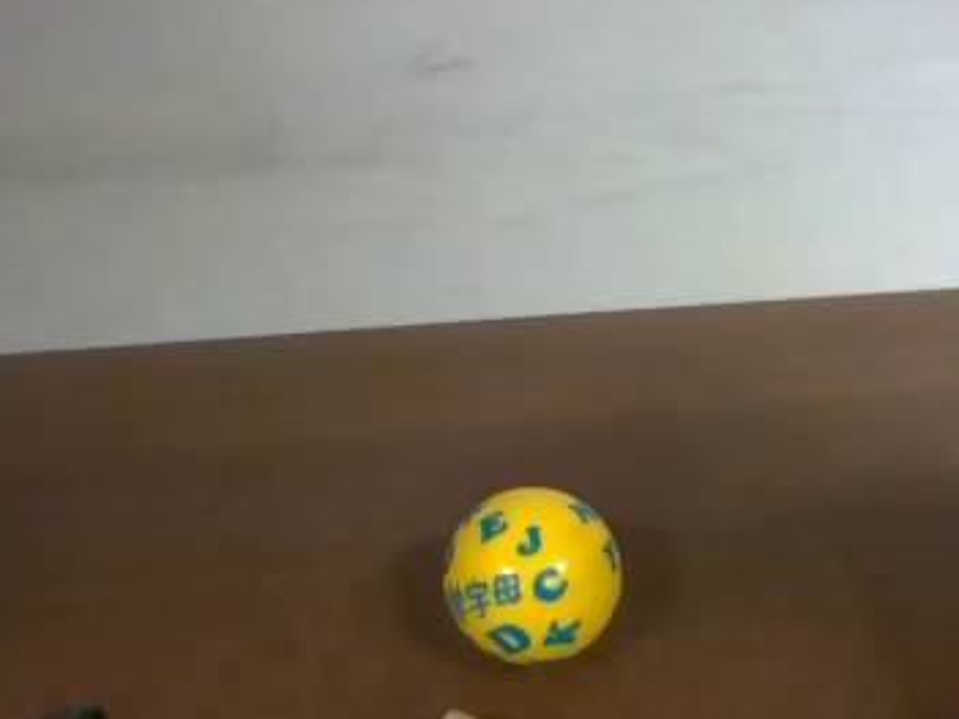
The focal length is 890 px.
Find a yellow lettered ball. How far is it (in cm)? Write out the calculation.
Location: (531, 564)
Edges: (531, 487), (531, 662)
Size in the image = 662 - 487 = 175 px
Actual size: about 6.2 cm
Distance from the camera = focal length * actual size / size in the image = 890 * 6.2 / 175 = 31.5 cm
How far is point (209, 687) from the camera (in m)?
0.34
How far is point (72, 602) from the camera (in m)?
0.38
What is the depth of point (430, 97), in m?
0.56
